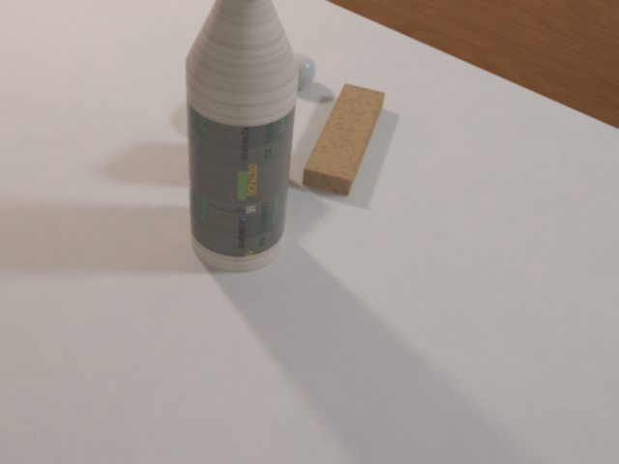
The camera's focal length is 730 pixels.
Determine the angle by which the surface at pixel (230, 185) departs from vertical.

0°

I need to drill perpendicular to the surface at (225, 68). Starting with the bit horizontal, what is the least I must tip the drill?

25°

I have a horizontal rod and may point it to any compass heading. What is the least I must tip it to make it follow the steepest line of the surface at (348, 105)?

0°

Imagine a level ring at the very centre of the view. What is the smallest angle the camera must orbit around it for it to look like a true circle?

46°

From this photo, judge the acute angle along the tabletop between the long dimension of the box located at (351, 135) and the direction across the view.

74°

